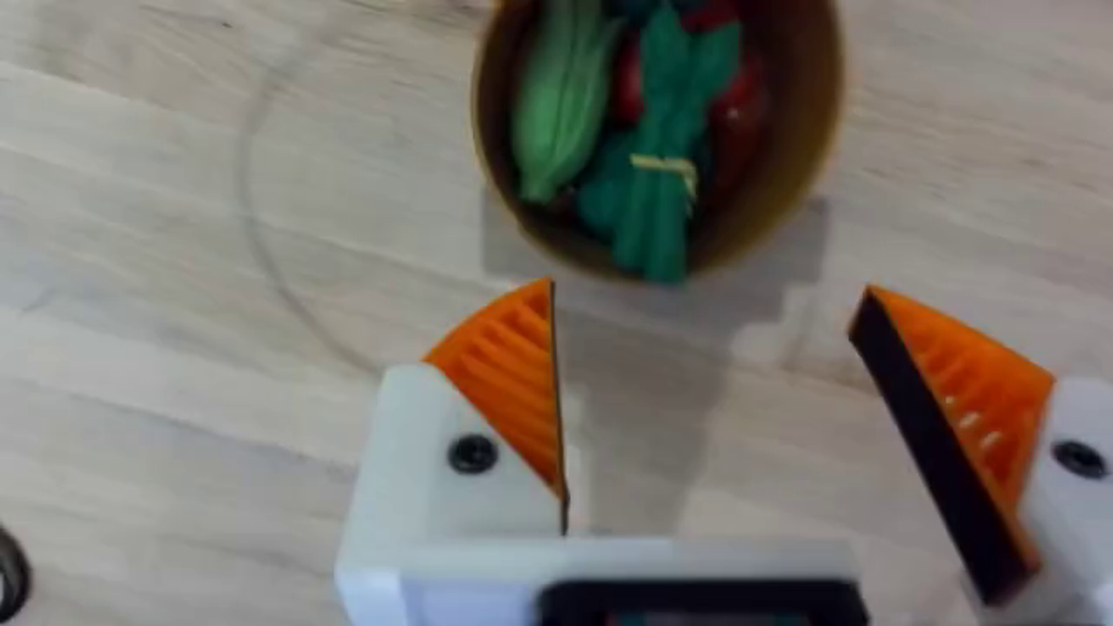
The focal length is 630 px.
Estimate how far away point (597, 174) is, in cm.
29.7
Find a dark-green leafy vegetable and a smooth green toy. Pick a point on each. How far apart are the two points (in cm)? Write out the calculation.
Dark-green leafy vegetable: pixel (661, 173), depth ≈ 28.1 cm
Smooth green toy: pixel (566, 84), depth ≈ 27.8 cm
Offset across the image ≈ 5.7 cm
Depth offset = 28.1 - 27.8 = 0.3 cm
Total distance = √(offset across the image² + depth offset²) = √(5.7² + 0.3²) = 5.7 cm
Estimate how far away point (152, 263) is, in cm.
38.3
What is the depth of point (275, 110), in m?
0.365
